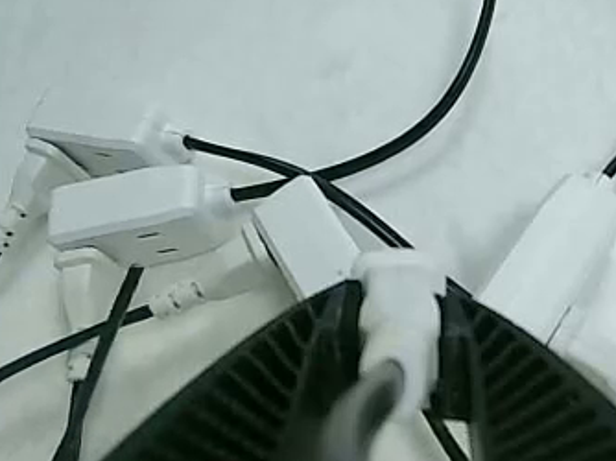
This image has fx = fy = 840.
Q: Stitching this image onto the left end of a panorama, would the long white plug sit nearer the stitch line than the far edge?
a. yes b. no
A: a
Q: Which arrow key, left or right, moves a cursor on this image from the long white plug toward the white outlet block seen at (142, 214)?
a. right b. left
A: b
